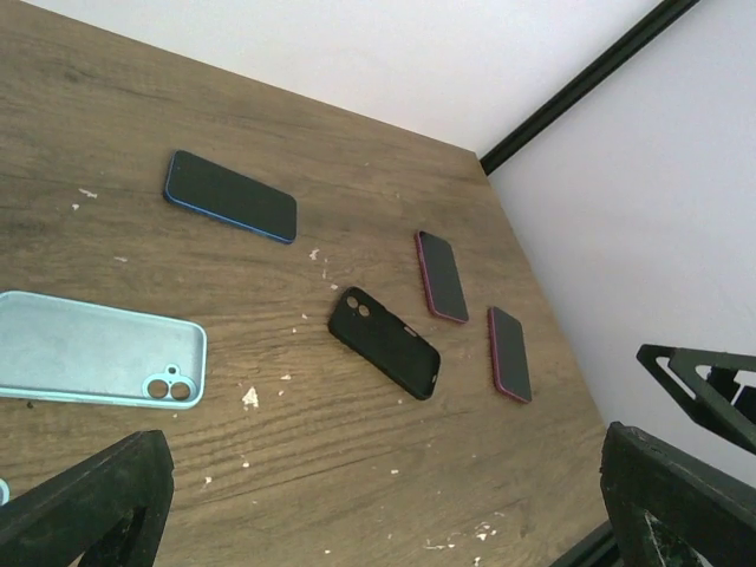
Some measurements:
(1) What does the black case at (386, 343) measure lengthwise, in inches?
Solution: Approx. 6.0 in
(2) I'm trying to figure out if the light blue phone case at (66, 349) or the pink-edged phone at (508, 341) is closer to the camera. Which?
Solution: The light blue phone case
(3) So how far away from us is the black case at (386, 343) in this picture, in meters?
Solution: Approx. 0.543 m
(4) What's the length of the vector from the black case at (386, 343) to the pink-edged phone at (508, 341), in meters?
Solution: Approx. 0.246 m
